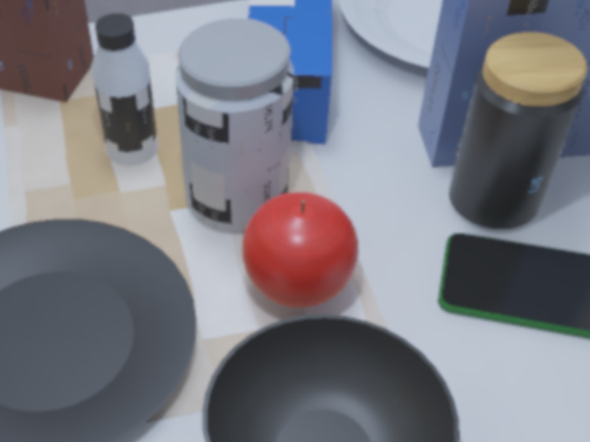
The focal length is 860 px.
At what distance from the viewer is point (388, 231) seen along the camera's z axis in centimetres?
67.9

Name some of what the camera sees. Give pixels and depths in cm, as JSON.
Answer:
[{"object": "box", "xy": [303, 19], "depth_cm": 74.3}, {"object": "bottle", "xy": [123, 92], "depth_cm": 66.5}]

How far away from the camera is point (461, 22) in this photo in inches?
25.01

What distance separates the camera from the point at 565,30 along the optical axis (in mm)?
648

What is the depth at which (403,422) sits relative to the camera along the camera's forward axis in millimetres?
547

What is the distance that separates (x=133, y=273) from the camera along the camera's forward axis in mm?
627

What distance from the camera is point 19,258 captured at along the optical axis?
2.077 feet
